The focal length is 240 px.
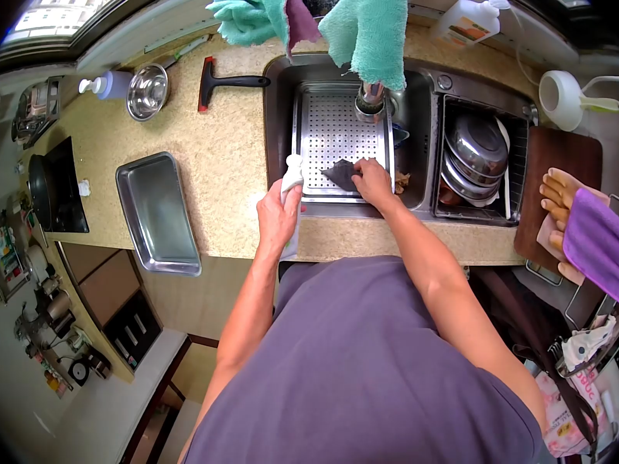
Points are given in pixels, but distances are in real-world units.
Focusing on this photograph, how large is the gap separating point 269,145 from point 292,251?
0.243 metres

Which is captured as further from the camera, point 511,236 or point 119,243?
point 119,243

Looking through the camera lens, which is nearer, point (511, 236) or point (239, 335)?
point (239, 335)

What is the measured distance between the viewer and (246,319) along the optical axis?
36.8 cm

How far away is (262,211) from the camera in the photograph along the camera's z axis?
0.409 m

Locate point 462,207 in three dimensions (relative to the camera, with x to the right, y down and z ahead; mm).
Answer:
(414, -68, 550)

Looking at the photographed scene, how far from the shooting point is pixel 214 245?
2.027 feet

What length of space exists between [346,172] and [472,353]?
49.5 centimetres

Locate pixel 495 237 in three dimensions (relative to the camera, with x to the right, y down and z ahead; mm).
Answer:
(504, 10, 503)

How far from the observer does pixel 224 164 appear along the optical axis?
20.44 inches

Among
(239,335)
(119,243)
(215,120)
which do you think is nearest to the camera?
(239,335)

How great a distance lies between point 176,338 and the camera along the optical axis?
6.655ft

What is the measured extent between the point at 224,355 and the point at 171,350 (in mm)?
2208

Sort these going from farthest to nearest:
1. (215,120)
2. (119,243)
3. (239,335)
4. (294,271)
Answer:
(119,243), (294,271), (215,120), (239,335)

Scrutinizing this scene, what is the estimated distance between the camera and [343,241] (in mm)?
569

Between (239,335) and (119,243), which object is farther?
(119,243)

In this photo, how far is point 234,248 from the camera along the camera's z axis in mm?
613

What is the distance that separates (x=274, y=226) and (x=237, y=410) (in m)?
0.286

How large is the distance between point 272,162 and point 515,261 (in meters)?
0.746

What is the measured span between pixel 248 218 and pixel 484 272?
714 mm

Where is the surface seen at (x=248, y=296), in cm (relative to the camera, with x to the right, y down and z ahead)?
(-10.3, 10.8, 38.4)

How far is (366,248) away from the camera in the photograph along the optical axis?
0.569 metres

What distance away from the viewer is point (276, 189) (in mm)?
416
